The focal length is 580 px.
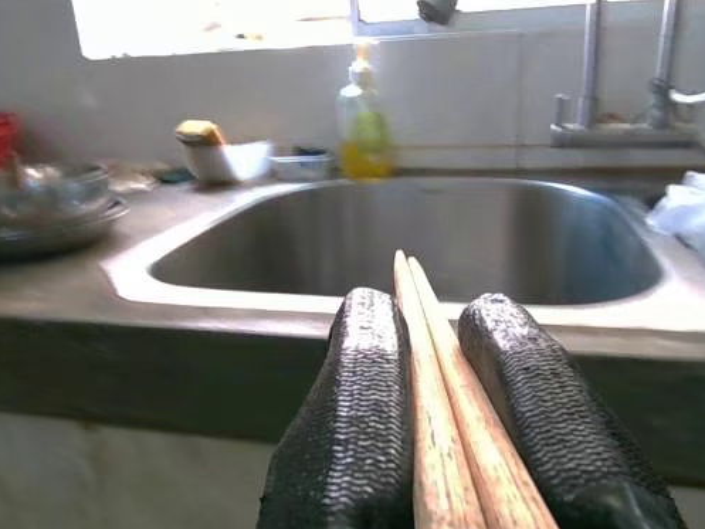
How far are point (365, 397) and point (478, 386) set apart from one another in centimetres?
1.9

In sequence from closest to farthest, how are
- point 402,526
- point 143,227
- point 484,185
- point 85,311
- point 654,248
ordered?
point 402,526 → point 85,311 → point 654,248 → point 143,227 → point 484,185

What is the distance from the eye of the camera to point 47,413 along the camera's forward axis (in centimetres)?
43.0

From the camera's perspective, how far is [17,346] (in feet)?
1.33

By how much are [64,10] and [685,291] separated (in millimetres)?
979

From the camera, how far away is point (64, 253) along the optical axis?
0.54 m

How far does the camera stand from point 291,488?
60 mm

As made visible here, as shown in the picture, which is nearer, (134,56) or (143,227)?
(143,227)

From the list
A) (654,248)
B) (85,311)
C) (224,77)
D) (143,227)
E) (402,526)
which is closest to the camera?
(402,526)

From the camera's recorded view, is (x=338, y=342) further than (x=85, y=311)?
No

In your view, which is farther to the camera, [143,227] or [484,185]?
[484,185]

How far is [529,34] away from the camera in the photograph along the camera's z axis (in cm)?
75.6

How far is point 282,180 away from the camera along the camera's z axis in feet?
2.74

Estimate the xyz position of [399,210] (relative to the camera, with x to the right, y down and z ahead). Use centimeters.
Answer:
(6.7, -7.7, 82.0)

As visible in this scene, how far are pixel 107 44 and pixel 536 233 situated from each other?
783 mm

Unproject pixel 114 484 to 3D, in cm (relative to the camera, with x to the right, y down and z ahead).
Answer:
(-18.4, 17.0, 45.6)

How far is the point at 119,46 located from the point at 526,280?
802mm

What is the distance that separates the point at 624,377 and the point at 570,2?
2.224 ft

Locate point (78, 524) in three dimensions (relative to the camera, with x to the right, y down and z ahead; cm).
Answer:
(-22.6, 21.5, 48.8)

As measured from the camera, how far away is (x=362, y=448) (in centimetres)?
6.1

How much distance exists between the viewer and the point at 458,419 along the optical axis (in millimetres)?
69

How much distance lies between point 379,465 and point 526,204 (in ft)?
2.39

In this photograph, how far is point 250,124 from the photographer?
91.0 cm
